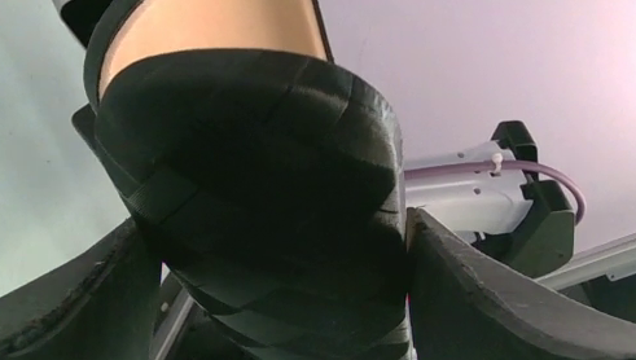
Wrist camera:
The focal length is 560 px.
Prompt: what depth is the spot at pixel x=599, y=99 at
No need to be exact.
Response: 803 mm.

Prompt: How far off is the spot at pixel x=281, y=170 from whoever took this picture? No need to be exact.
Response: 101 mm.

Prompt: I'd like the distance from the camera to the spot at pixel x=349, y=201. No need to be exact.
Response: 106 mm.

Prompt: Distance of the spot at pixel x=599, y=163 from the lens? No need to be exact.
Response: 839 mm.

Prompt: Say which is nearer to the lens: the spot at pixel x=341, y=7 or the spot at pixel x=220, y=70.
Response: The spot at pixel x=220, y=70.

